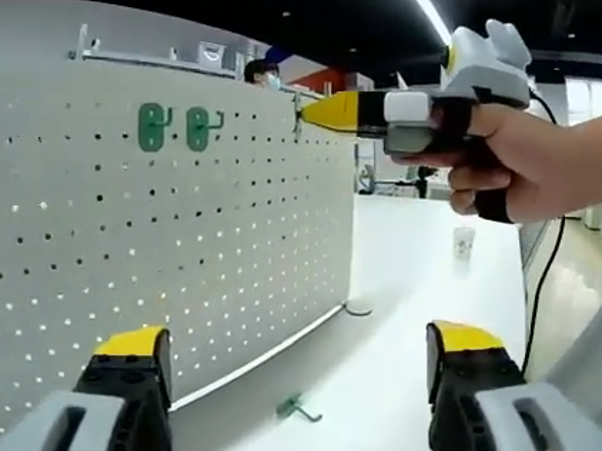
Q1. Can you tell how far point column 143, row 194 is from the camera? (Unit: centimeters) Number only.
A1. 24.2

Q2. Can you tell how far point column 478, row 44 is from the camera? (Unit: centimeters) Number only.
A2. 16.9

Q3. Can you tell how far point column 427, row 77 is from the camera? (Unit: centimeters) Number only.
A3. 468.4

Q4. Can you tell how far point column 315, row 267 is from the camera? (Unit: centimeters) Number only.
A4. 48.1

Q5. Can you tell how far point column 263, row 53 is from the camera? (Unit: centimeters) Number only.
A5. 321.3

